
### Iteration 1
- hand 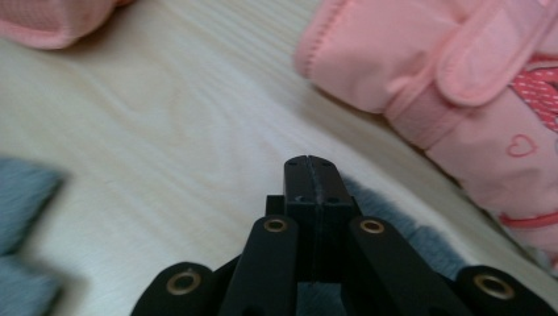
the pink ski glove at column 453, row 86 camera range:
9.1 cm

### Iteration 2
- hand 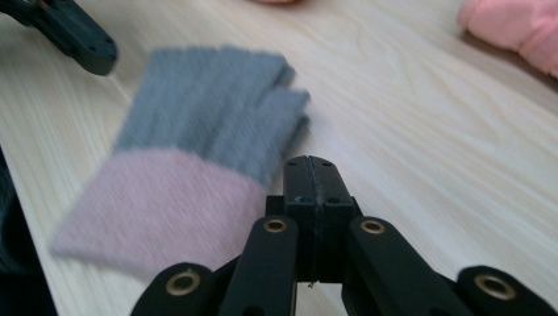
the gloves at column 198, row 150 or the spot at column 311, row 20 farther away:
the spot at column 311, row 20
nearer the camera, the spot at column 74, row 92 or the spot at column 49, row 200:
the spot at column 49, row 200
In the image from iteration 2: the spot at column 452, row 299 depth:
4.7 cm
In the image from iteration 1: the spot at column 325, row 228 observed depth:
7.6 cm
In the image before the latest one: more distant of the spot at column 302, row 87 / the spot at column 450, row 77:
the spot at column 302, row 87
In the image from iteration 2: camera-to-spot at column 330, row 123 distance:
18.0 cm
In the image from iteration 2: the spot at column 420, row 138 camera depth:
16.9 cm
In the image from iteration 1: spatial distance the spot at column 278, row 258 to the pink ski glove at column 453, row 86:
7.8 cm
